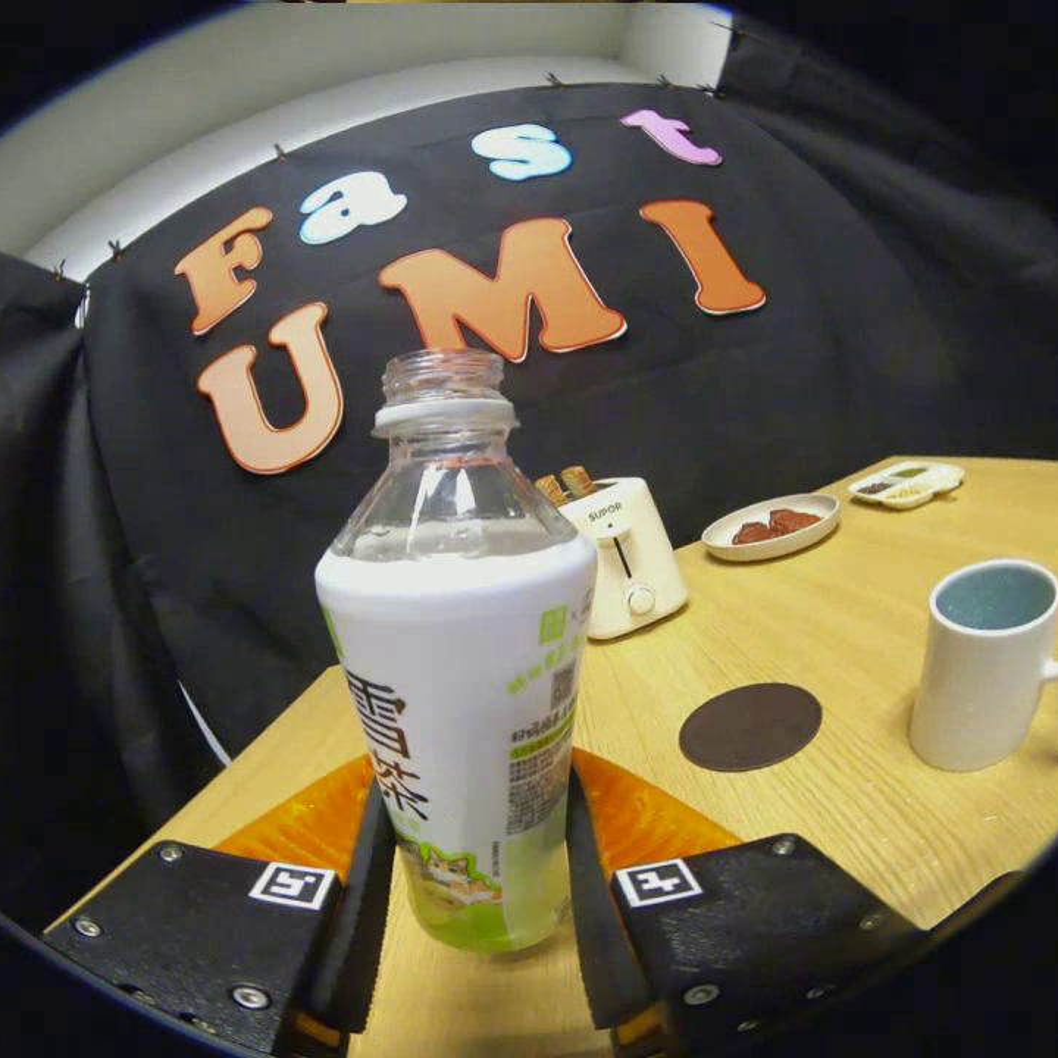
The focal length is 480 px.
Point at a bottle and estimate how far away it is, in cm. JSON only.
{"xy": [460, 661], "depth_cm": 8.1}
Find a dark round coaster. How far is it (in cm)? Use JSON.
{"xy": [750, 726], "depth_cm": 23.8}
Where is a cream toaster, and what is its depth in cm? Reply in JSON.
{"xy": [632, 556], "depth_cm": 43.4}
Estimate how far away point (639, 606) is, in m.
0.435
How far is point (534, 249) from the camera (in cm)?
64.7
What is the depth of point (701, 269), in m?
0.623
